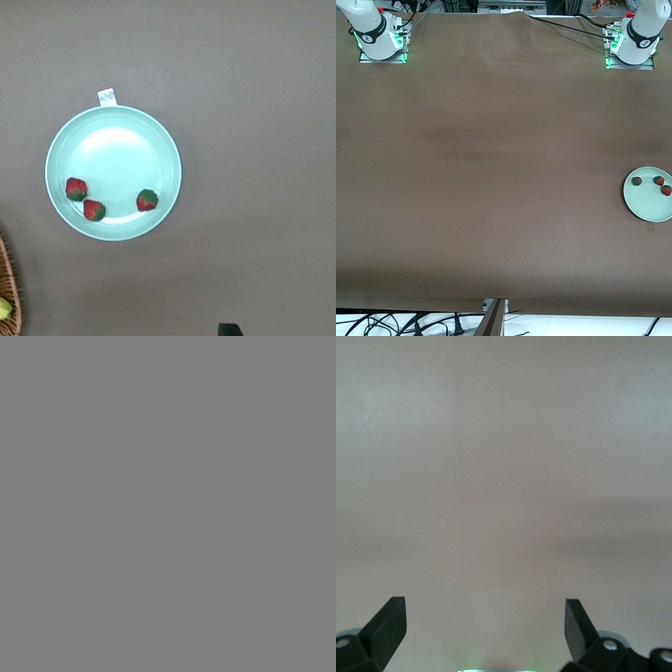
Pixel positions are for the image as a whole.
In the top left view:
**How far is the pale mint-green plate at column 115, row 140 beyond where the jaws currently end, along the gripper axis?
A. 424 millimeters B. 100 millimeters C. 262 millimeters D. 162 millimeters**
A

